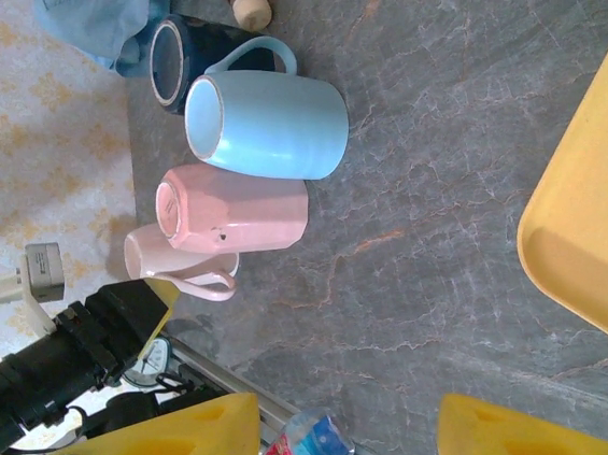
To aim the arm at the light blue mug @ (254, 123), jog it 6.4 cm left and 2.8 cm up.
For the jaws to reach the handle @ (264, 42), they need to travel 6.9 cm left, 7.9 cm up and 31.4 cm forward.
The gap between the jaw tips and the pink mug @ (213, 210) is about 26.3 cm.
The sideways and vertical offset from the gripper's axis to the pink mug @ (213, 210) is 10.5 cm left and 3.9 cm down.
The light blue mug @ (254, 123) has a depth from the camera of 28.4 cm.
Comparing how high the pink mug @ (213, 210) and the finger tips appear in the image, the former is higher.
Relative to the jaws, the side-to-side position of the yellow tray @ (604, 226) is 13.0 cm right.
